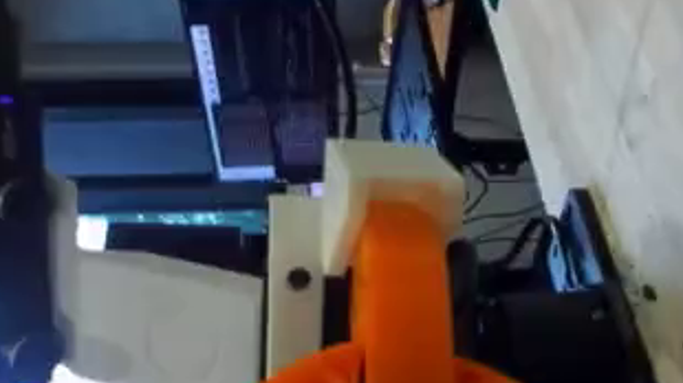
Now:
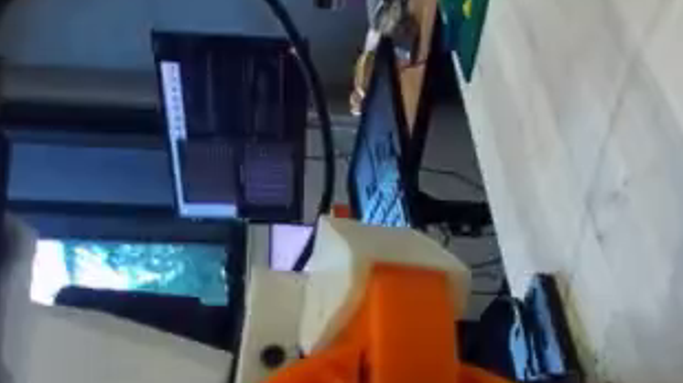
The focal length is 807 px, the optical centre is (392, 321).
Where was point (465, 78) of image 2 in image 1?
[492, 6]
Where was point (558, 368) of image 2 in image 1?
[596, 278]
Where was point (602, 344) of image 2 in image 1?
[638, 249]
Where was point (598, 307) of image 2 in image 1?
[632, 213]
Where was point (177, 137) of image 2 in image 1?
[211, 101]
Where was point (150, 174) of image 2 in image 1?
[188, 143]
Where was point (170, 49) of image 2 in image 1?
[198, 12]
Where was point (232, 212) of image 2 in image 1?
[270, 173]
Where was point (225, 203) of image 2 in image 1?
[263, 165]
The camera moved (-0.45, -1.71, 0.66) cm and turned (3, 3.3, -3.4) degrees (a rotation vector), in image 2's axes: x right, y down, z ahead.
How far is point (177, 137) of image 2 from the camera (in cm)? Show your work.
In image 1: (211, 101)
Lens distortion: small
Corrected for the turn = (211, 101) rotated by (-3, -3.3, 3.4) degrees = (176, 131)
Parallax in y = 131 - 137 = -6 px, too small to triangulate
Depth by eye ~ 216.1 cm
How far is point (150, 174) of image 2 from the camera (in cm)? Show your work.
In image 1: (188, 143)
Lens distortion: small
Corrected for the turn = (188, 143) rotated by (-3, -3.3, 3.4) degrees = (150, 171)
Parallax in y = 171 - 174 = -3 px, too small to triangulate
Depth by eye ~ 360.6 cm
